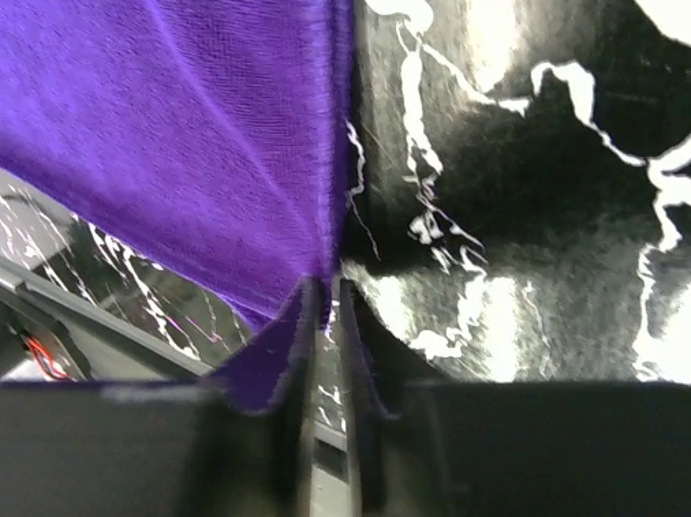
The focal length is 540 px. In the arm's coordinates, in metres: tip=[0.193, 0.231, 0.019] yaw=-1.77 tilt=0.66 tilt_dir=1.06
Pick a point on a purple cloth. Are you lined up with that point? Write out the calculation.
Purple cloth: at (133, 45)
Spot straight below the gripper: (328, 290)
Error right in the image ≈ -0.070 m
Error up in the image ≈ 0.054 m
Image right, in the arm's axes = (cos(yaw), sin(yaw)) = (cos(-1.77), sin(-1.77)) = (-0.198, -0.980)
Image up, in the arm's axes = (-sin(yaw), cos(yaw)) = (0.980, -0.198)
Move = error right · image right + error up · image up = -0.070 · (-0.198, -0.980) + 0.054 · (0.980, -0.198) = (0.067, 0.058) m
New position = tip + move = (0.193, 0.231) + (0.067, 0.058) = (0.260, 0.289) m
Distance to move = √(0.067² + 0.058²) = 0.089 m
Lined up (within 0.02 m)? 0.089 ≥ 0.02, so no
